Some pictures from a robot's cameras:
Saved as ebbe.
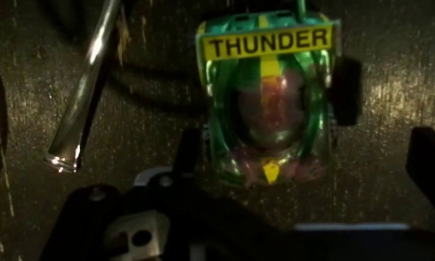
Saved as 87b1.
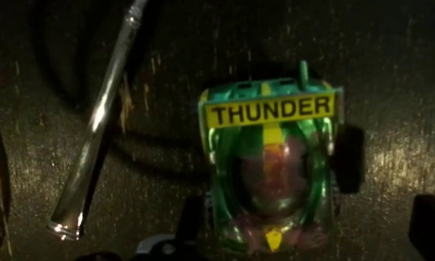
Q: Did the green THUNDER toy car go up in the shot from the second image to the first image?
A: Yes.
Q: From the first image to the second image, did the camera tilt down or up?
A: Up.
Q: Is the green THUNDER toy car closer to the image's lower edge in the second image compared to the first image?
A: Yes.
